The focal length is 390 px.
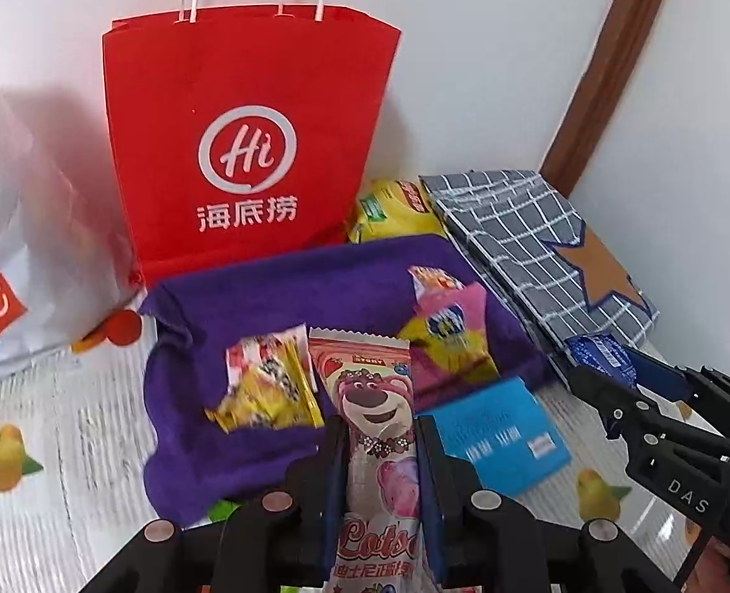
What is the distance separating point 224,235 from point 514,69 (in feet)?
1.536

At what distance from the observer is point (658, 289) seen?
0.543 metres

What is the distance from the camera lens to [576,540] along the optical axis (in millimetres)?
60

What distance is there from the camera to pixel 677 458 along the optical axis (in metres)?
0.104

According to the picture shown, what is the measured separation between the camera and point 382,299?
0.414m

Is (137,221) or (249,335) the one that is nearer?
(137,221)

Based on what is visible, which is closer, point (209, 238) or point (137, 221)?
point (137, 221)

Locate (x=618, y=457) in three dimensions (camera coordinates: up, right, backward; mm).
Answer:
(-164, 267, -318)

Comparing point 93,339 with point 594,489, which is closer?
point 594,489

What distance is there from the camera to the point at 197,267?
1.186ft

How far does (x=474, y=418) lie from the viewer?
262 millimetres

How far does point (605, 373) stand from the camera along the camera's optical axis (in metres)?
0.167

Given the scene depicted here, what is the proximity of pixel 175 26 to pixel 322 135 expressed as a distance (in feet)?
0.530

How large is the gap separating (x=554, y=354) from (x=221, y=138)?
38.7 centimetres

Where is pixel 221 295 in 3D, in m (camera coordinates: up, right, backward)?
(0.003, -0.143, -0.367)

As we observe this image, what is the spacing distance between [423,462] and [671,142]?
67.6 centimetres

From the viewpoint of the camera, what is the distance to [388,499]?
0.090 m

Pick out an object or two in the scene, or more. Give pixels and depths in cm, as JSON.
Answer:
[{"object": "pink bear-printed snack packet", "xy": [370, 408], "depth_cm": 11.2}]
